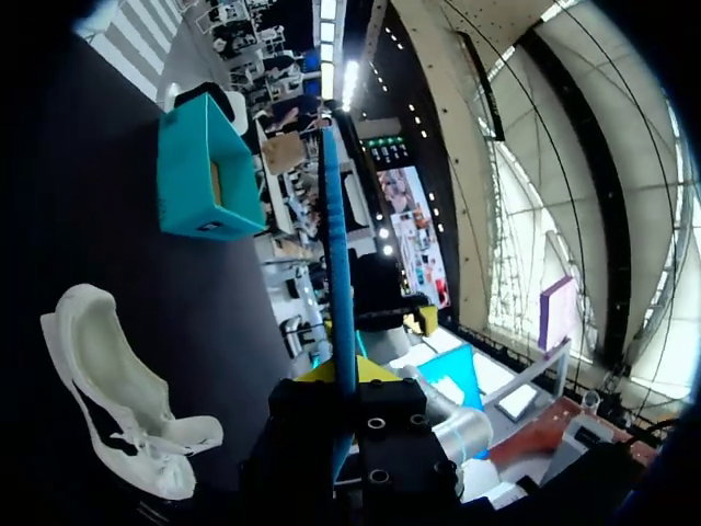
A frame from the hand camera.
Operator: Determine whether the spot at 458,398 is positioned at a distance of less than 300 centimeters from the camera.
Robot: yep
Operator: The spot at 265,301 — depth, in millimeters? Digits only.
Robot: 935
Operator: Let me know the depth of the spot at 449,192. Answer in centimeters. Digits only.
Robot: 575.4
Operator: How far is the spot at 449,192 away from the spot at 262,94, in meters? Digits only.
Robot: 5.482
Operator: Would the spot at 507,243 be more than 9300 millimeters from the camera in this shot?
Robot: nope
